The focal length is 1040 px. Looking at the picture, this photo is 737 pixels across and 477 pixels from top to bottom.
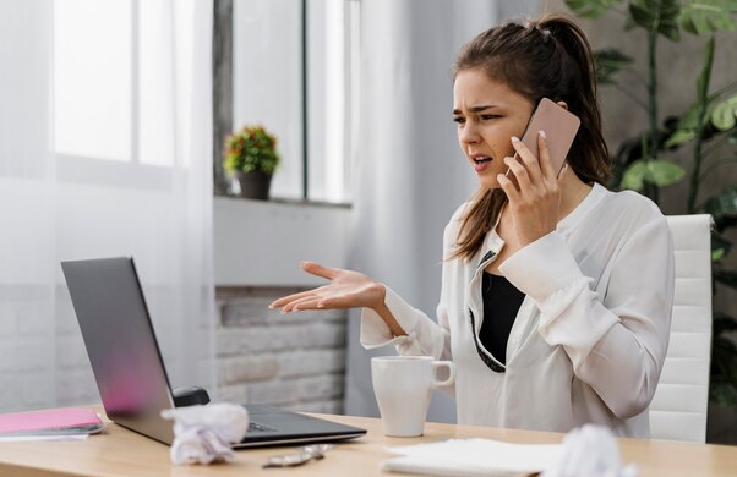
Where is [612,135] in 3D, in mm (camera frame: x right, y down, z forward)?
(873, -370, 3729)

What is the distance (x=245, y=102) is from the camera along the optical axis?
3105 mm

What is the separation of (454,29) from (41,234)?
5.39 feet

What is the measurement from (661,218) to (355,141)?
1.81 metres

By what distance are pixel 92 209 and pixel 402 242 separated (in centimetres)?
113

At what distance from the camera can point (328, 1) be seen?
3.38 metres

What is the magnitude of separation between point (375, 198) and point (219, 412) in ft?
7.47

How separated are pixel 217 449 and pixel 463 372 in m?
0.79

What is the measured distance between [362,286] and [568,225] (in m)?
0.36

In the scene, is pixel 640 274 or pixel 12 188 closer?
pixel 640 274

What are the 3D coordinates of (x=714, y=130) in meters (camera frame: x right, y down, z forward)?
(1.09, -0.34, 3.28)

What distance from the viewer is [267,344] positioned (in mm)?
3006

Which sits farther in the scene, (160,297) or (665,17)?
(665,17)

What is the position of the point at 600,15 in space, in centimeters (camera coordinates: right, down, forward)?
(75, -72, 336)

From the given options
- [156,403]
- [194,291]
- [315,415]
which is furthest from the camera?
[194,291]

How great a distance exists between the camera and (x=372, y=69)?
10.8ft

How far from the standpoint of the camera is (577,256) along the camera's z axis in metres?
1.66

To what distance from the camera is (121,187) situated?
242cm

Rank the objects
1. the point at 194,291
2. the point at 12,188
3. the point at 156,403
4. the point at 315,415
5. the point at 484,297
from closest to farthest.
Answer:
1. the point at 156,403
2. the point at 315,415
3. the point at 484,297
4. the point at 12,188
5. the point at 194,291

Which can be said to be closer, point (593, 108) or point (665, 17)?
point (593, 108)

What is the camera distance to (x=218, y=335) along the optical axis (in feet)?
9.28

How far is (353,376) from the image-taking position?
3.25 meters

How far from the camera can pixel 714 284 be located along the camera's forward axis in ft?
11.2
